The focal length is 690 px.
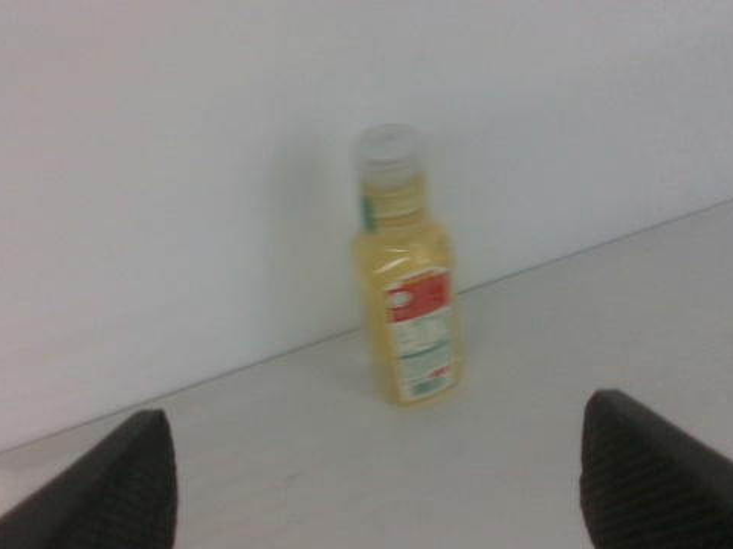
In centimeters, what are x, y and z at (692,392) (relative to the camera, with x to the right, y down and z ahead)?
(22.0, 8.0, 47.2)

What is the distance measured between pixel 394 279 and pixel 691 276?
279 mm

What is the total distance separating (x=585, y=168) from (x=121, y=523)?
516 millimetres

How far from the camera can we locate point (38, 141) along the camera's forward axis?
413mm

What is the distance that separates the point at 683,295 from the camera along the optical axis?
54.3cm

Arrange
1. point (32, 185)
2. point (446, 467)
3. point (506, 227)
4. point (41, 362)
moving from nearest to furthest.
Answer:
1. point (32, 185)
2. point (446, 467)
3. point (41, 362)
4. point (506, 227)

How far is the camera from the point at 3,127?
40.3cm

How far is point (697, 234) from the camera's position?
1.952ft

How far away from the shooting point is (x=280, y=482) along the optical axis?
0.475m

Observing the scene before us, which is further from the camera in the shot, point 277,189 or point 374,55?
point 277,189

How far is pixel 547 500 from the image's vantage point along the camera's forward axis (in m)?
0.430

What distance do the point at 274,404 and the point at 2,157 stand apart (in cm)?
25.4

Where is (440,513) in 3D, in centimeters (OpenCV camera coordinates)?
(4.6, 15.0, 43.7)

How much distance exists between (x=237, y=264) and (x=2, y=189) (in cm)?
15.9

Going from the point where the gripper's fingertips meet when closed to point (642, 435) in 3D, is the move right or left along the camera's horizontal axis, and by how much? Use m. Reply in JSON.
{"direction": "right", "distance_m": 0.035}

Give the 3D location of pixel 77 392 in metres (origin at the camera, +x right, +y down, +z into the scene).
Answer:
(-0.221, 0.091, 0.530)

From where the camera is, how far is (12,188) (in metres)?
0.424

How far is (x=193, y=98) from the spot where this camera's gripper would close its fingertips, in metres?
0.354

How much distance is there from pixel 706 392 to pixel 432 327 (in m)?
0.193

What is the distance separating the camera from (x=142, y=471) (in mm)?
104

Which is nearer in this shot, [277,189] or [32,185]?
[32,185]

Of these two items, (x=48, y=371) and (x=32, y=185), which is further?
(x=48, y=371)

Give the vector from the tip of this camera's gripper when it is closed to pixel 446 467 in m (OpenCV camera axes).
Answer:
(0.050, 0.097, 0.341)

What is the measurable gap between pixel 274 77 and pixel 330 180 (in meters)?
0.086

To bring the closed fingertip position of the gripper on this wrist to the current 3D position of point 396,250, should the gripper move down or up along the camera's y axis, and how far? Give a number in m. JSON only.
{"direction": "up", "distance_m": 0.045}

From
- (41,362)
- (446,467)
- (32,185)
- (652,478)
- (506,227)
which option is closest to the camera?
(652,478)

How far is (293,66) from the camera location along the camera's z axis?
433 mm
